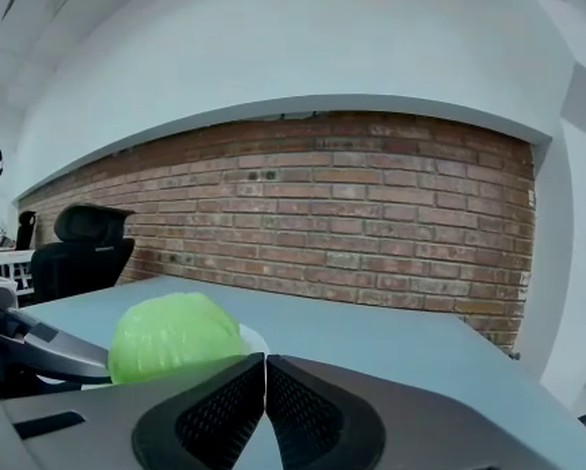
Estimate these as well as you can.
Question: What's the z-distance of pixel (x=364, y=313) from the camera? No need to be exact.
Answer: Close to 58 centimetres.

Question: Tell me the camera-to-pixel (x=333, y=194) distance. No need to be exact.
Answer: I'd estimate 69 centimetres.

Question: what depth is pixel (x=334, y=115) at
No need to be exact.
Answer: Pixel (x=334, y=115) sits about 68 centimetres away.

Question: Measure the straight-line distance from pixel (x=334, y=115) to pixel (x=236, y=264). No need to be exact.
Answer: 66 centimetres or so.

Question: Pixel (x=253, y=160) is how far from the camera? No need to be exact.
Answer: Depth: 74 centimetres.

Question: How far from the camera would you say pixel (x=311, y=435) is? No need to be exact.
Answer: I'd estimate 6 centimetres.

